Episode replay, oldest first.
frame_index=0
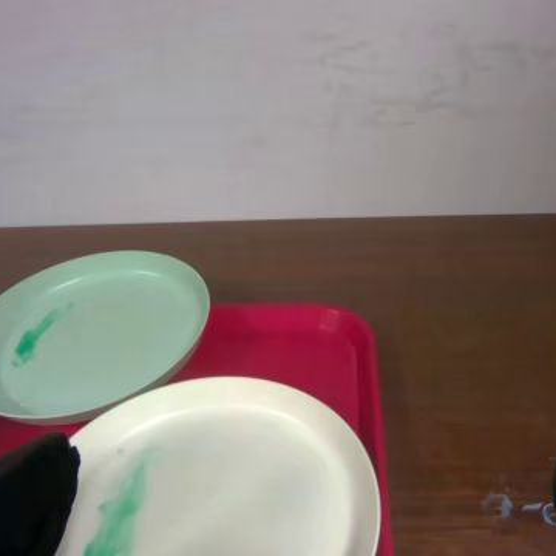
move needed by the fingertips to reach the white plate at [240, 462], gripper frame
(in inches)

left 1.7 in; down 5.9 in; forward 5.9 in

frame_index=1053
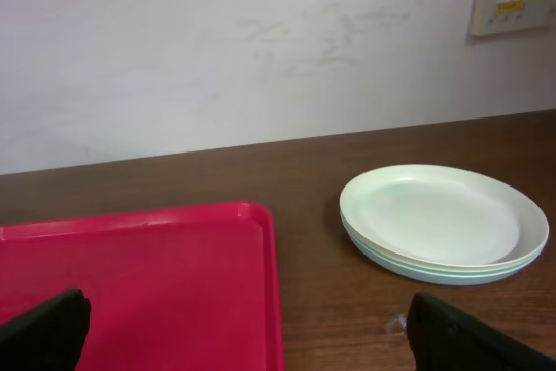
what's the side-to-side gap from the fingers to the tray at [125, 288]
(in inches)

left 4.9 in

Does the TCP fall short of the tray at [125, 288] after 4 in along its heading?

yep

